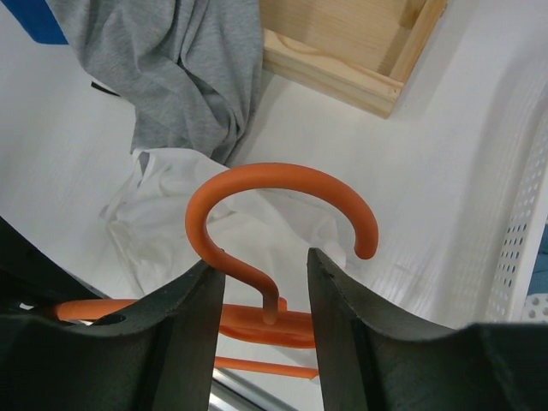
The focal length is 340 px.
State the lateral offset of the hook near <295, 177> with respect to the gripper tips. (in cm) Leave out the unit. Positive means right.
Answer: 0.9
Say the depth of the hook near <295, 177>. (in cm) Leave out the unit.
Answer: 8.4
